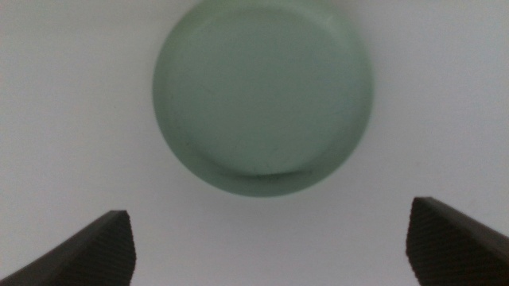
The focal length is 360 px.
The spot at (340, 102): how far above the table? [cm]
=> ~0.0 centimeters.
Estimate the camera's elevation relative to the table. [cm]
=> ~31.5 centimeters.
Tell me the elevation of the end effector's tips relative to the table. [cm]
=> ~19.4 centimeters.
